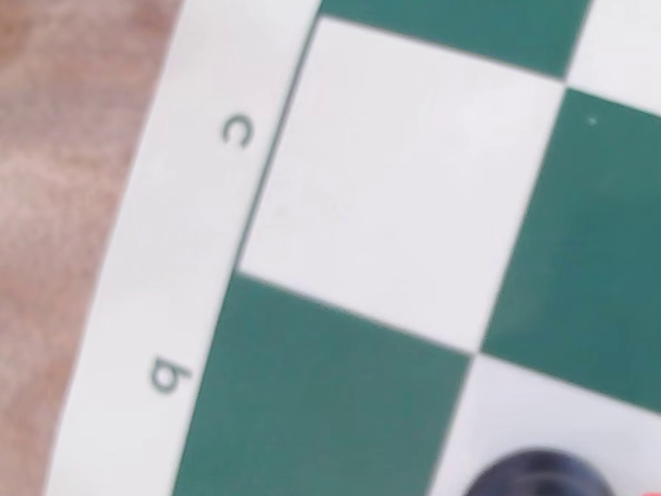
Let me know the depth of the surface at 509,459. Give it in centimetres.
12
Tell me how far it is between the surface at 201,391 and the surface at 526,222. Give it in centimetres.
5
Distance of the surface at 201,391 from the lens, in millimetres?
142
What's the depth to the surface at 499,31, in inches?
5
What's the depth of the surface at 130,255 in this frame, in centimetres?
15
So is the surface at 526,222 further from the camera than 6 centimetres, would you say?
yep
